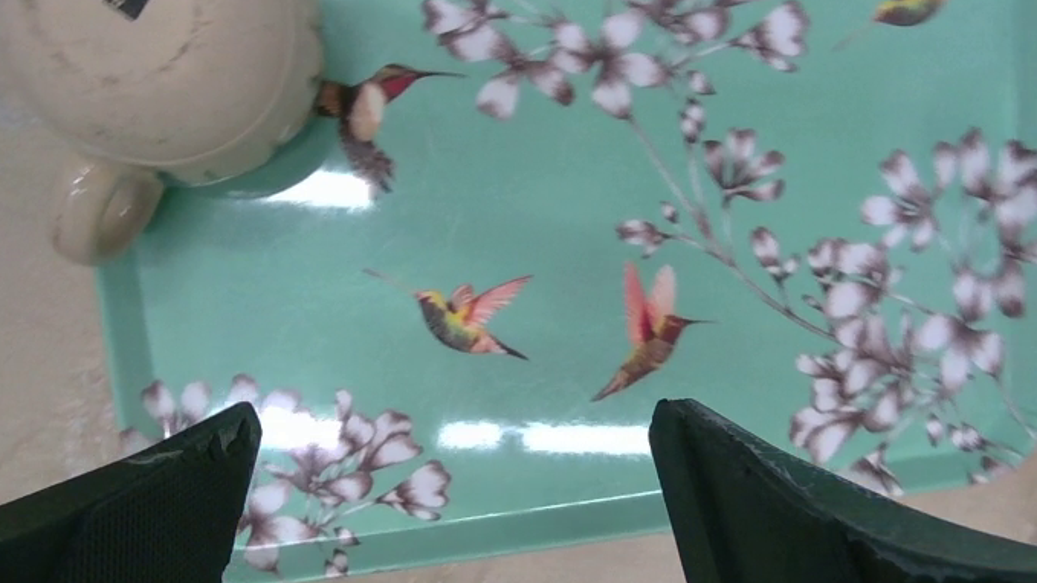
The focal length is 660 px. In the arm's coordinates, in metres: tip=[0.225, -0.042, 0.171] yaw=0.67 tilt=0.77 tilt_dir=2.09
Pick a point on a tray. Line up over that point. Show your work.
Tray: at (675, 161)
Going straight down, the gripper lands at: (436, 334)
Error right in the image ≈ 0.111 m
Error up in the image ≈ 0.080 m
Image right, in the arm's axes = (cos(yaw), sin(yaw)) = (cos(0.67), sin(0.67)) = (0.784, 0.621)
Image up, in the arm's axes = (-sin(yaw), cos(yaw)) = (-0.621, 0.784)
Move = error right × image right + error up × image up = 0.111 × (0.784, 0.621) + 0.080 × (-0.621, 0.784) = (0.037, 0.132) m
New position = tip + move = (0.225, -0.042) + (0.037, 0.132) = (0.262, 0.090) m
Length of the move = √(0.037² + 0.132²) = 0.137 m
Lined up to begin with (within 0.02 m)? 0.137 ≥ 0.02, so no
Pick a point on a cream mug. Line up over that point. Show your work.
Cream mug: at (158, 22)
Going straight down, the gripper lands at: (436, 334)
Error right in the image ≈ -0.085 m
Error up in the image ≈ 0.103 m
Image right, in the arm's axes = (cos(yaw), sin(yaw)) = (cos(0.67), sin(0.67)) = (0.784, 0.621)
Image up, in the arm's axes = (-sin(yaw), cos(yaw)) = (-0.621, 0.784)
Move = error right × image right + error up × image up = -0.085 × (0.784, 0.621) + 0.103 × (-0.621, 0.784) = (-0.131, 0.028) m
New position = tip + move = (0.225, -0.042) + (-0.131, 0.028) = (0.094, -0.014) m
Length of the move = √((-0.131)² + 0.028²) = 0.134 m
Lined up to begin with (within 0.02 m)? 0.134 ≥ 0.02, so no
